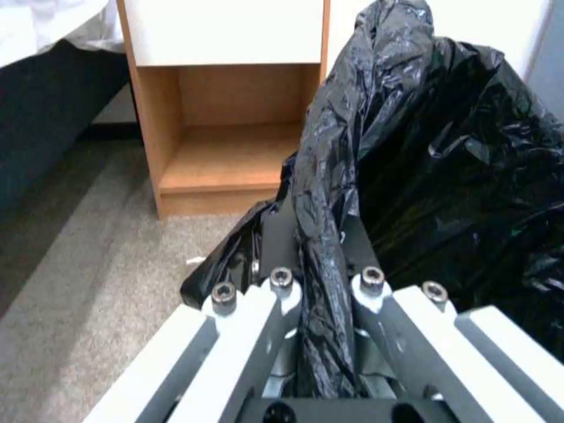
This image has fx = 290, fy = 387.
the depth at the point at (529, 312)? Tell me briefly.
Approximately 0.192 metres.
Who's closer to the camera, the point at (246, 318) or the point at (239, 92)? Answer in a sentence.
It looks like the point at (246, 318) is nearer.
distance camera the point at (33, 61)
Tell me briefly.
Roughly 0.423 metres.
